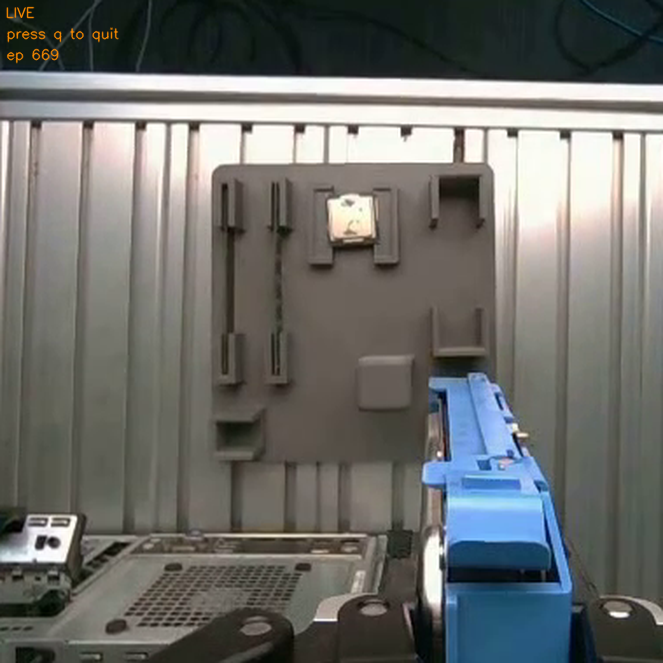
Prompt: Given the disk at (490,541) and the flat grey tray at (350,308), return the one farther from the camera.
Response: the flat grey tray

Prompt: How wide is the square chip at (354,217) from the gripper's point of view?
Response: 34 mm

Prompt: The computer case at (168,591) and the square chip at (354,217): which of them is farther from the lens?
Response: the square chip

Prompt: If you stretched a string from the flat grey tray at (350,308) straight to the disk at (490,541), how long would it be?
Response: 409 mm

